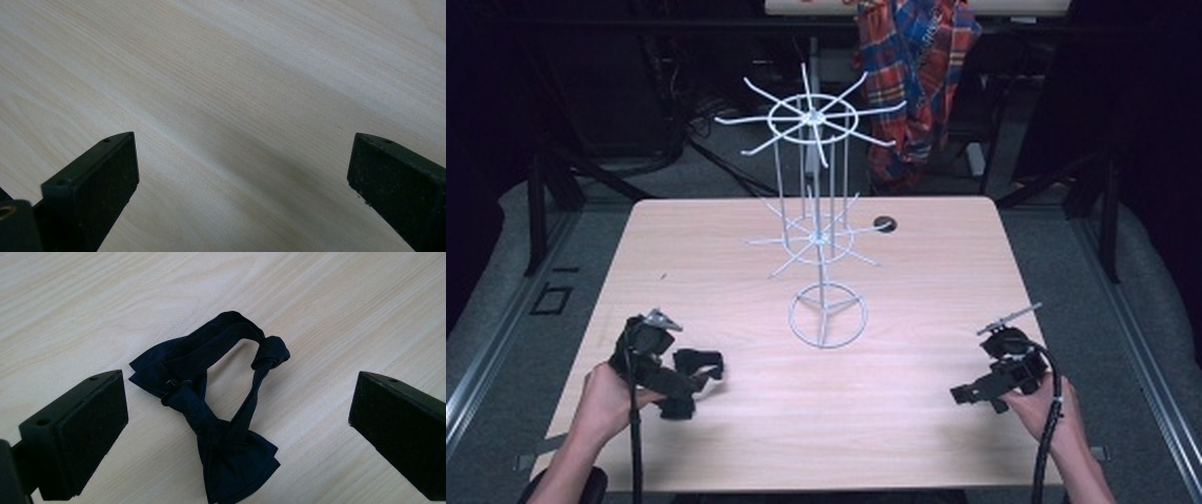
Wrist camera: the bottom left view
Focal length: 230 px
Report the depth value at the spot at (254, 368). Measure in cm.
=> 13.9 centimetres
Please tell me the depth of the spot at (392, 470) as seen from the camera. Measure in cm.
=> 15.9 centimetres
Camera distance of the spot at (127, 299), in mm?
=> 174 millimetres
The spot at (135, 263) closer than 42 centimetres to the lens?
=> yes
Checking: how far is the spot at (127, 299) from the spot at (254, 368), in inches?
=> 4.4 inches
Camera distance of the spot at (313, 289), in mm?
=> 181 millimetres
